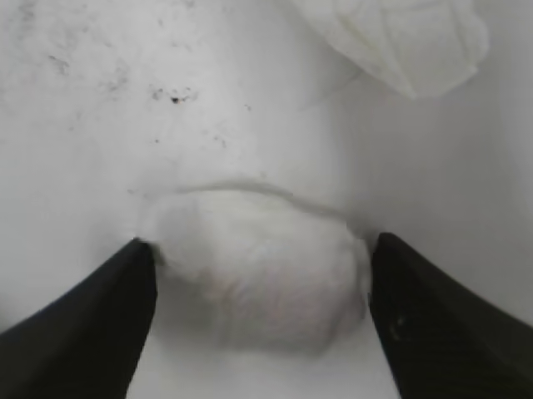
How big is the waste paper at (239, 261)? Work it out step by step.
Actual size ≈ 6.0 cm
Edge pixels: (157, 255), (370, 273)
Size in pixels = √((370 − 157)² + (273 − 255)²) = 214 px
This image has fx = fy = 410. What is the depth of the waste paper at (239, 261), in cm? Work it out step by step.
Depth = focal length × actual size ÷ size in pixels = 410 × 6.0 ÷ 214 = 11.5 cm
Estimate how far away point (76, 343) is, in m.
0.073
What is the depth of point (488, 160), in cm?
10.7
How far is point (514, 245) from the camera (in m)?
0.113
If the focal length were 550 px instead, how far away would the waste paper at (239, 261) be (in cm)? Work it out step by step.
Depth = focal length × actual size ÷ size in pixels = 550 × 6.0 ÷ 214 = 15.4 cm
